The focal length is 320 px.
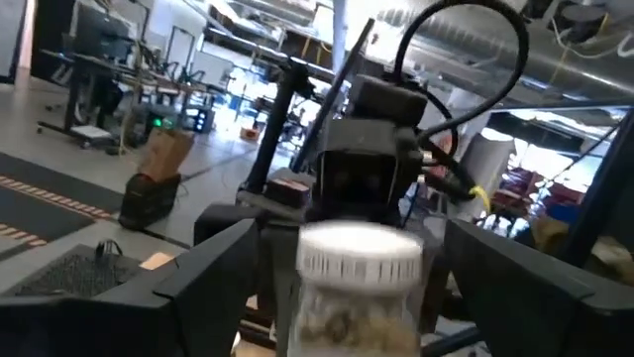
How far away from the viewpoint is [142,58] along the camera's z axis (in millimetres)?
3663

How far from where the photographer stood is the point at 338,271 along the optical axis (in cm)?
9.7

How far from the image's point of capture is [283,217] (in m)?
0.910

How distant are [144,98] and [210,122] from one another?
1.059 meters

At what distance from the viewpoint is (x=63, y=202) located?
2.230 meters

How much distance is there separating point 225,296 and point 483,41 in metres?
4.355

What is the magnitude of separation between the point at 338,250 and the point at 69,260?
1230mm

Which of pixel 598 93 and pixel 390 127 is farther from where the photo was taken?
pixel 598 93

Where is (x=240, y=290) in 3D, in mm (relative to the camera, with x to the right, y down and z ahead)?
(-23, 31, 92)

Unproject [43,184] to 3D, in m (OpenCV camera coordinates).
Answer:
(-2.046, 0.023, 2.350)

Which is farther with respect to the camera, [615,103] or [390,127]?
[615,103]

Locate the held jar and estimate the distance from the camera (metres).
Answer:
[358, 288], 0.095 metres

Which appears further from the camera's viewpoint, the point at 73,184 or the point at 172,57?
the point at 172,57

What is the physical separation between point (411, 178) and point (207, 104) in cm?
489.9

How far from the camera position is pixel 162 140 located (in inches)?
90.66

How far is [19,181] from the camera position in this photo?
2.266m

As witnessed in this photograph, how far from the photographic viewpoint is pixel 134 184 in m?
2.218

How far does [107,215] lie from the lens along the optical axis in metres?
2.285
